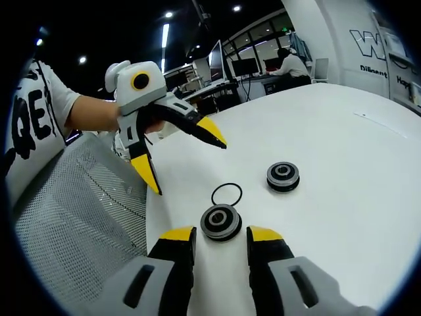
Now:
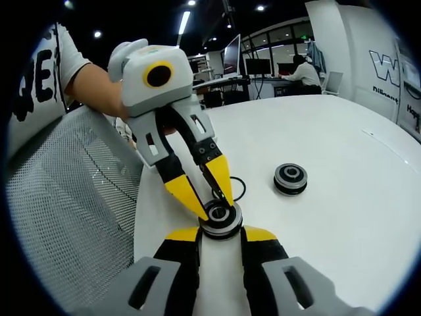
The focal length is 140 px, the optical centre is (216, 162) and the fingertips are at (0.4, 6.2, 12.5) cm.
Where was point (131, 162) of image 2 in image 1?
[135, 181]
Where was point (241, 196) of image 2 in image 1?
[238, 200]
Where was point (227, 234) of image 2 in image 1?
[226, 236]
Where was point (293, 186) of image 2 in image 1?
[285, 184]
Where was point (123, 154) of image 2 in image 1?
[126, 174]
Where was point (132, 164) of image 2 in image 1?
[136, 183]
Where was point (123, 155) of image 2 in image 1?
[126, 175]
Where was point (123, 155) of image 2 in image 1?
[125, 176]
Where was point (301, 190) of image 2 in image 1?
[295, 186]
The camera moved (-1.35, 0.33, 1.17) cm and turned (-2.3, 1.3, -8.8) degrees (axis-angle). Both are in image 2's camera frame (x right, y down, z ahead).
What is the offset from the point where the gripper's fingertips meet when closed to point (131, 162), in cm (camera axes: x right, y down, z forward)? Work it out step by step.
In image 1: (135, 181)
Lens distortion: too large to triangulate
Depth by eye ≈ 24.5 cm
Right of the camera ≈ -17.1 cm
Down from the camera ≈ 0.1 cm
From the fingertips = (right, down, depth) − fingertips = (-17.1, 0.1, 24.5) − (0.4, 6.2, 12.5) = (-17.5, -6.1, 12.0) cm
Between the fingers? no
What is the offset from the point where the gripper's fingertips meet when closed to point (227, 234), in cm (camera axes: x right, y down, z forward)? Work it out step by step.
In image 1: (226, 236)
Lens distortion: too large to triangulate
Depth by eye ≈ 11.2 cm
Right of the camera ≈ 0.9 cm
Down from the camera ≈ 6.4 cm
From the fingertips = (right, down, depth) − fingertips = (0.9, 6.4, 11.2) − (0.4, 6.2, 12.5) = (0.5, 0.2, -1.3) cm
Between the fingers? yes
